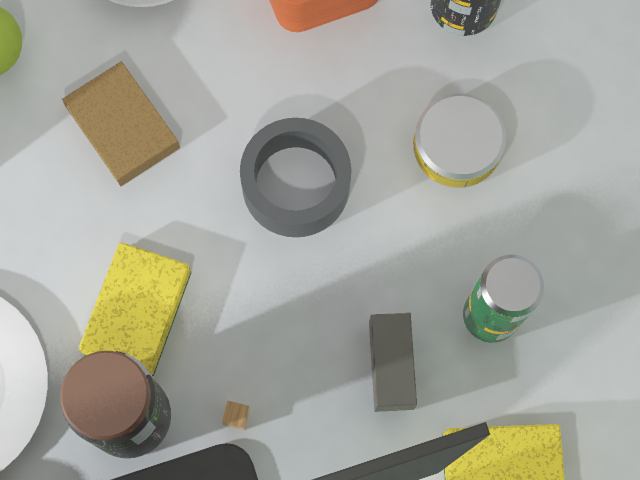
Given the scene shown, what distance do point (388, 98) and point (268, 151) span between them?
131 mm

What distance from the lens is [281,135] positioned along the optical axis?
120.6 centimetres

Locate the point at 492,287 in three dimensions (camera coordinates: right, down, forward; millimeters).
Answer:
(143, 39, 1078)

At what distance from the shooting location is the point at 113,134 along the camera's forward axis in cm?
122.4

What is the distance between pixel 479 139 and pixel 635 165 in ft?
0.519

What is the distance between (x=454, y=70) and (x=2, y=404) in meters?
0.531

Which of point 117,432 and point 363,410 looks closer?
point 117,432

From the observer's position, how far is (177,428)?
3.872ft

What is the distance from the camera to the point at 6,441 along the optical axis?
45.77 inches

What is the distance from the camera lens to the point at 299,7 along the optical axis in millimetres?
1221

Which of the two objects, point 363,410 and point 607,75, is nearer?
point 363,410

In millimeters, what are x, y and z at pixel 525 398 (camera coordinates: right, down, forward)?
(188, 145, 1190)

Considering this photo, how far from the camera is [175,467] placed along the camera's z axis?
3.812 feet

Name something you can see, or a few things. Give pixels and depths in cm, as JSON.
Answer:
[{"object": "sponge", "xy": [136, 305], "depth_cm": 118.1}, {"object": "can", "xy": [503, 298], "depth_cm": 107.6}]

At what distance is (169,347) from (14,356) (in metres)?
0.140

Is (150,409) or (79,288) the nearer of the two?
(150,409)

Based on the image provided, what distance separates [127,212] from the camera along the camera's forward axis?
1230mm

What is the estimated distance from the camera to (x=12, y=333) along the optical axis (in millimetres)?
1187
